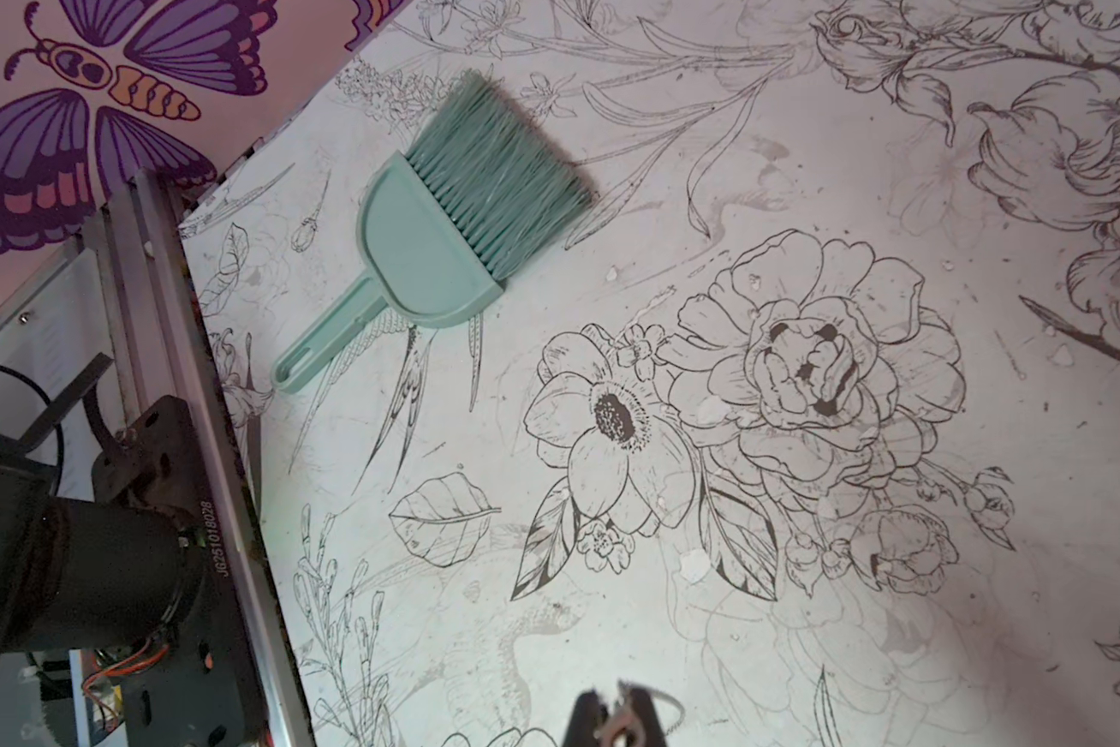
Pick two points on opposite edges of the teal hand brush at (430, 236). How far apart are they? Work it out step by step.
True size: about 19.0 cm
Edge pixels: (279, 388), (536, 131)
Size in the image = sqrt((536 - 279)^2 + (388 - 131)^2) = 363 px
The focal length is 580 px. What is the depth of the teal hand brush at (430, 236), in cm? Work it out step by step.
Distance = focal length * true size / size in the image = 580 * 19.0 / 363 = 30.4 cm
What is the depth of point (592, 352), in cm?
26.4
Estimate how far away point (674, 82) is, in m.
0.29
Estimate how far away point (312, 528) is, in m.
0.29
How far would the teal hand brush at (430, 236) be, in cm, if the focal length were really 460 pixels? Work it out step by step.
Distance = focal length * true size / size in the image = 460 * 19.0 / 363 = 24.1 cm
